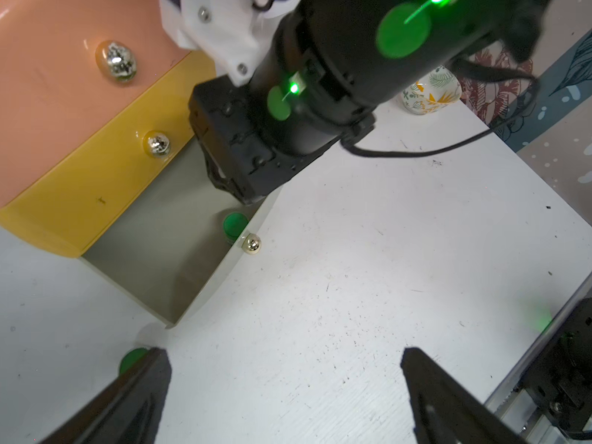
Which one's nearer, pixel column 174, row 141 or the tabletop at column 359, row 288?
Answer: pixel column 174, row 141
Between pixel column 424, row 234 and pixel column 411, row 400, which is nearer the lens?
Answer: pixel column 411, row 400
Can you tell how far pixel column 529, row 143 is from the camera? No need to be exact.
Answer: 57 cm
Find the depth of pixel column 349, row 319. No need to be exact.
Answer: 33 cm
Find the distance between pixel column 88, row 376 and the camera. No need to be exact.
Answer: 26 cm
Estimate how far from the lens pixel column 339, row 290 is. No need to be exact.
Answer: 34 cm
